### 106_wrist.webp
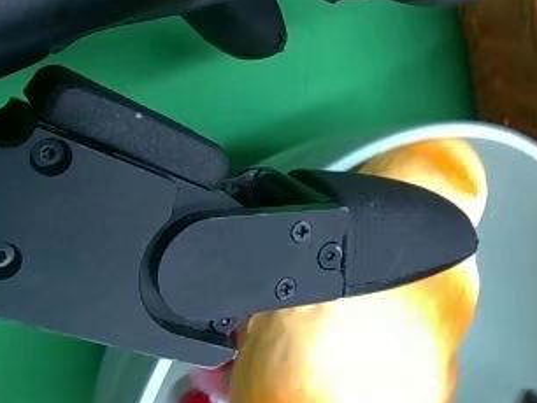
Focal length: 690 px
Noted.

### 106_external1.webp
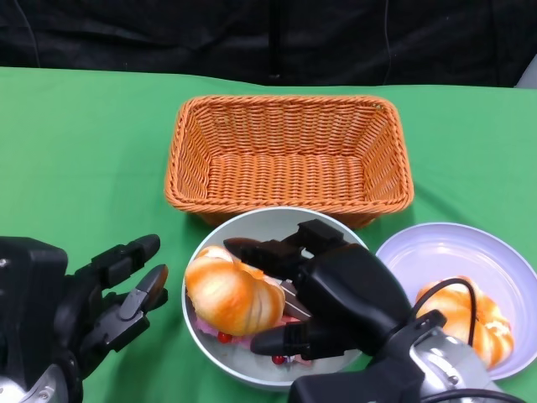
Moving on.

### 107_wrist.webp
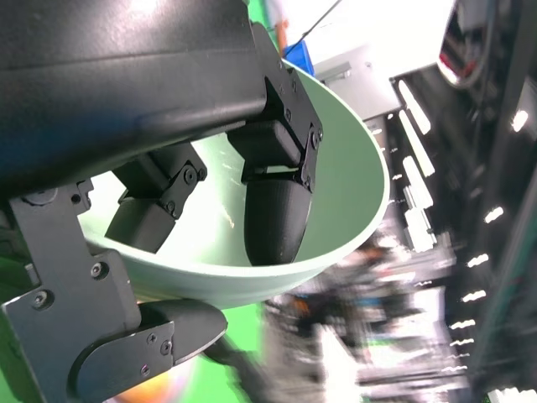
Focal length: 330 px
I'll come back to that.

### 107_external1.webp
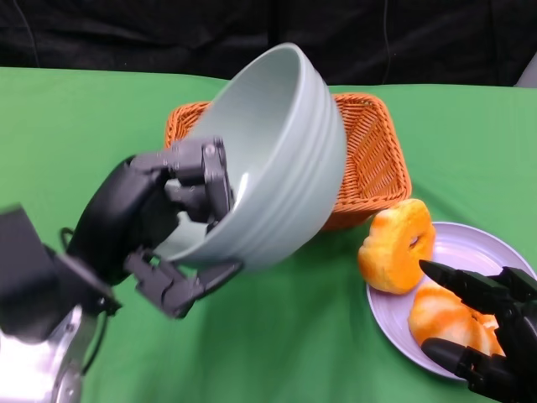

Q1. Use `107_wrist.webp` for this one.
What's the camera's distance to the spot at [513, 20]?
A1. Seen from the camera, the spot at [513, 20] lies at a depth of 127.6 inches.

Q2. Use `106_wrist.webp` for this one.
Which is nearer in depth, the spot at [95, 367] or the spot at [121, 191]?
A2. Of the spot at [121, 191] and the spot at [95, 367], the one nearer the lens is the spot at [121, 191].

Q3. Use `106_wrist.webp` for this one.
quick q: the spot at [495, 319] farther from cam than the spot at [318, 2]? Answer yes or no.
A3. Yes

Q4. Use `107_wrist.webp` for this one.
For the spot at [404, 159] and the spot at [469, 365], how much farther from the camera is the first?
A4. The distance from the camera to the spot at [404, 159] exceeds that to the spot at [469, 365] by 31.8 inches.

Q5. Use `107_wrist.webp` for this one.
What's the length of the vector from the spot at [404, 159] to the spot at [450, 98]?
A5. A straight line from the spot at [404, 159] to the spot at [450, 98] would be 41.7 inches long.

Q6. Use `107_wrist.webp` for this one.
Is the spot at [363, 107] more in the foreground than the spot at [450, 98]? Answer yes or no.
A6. Yes

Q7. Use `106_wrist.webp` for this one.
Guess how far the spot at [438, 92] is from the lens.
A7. The z-distance from the camera to the spot at [438, 92] is 12.4 inches.

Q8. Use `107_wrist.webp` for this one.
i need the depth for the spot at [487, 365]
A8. In camera coordinates, the spot at [487, 365] has a depth of 167.2 inches.

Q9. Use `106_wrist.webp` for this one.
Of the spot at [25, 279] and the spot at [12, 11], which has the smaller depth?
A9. Between the spot at [25, 279] and the spot at [12, 11], the lens is nearest to the spot at [12, 11].

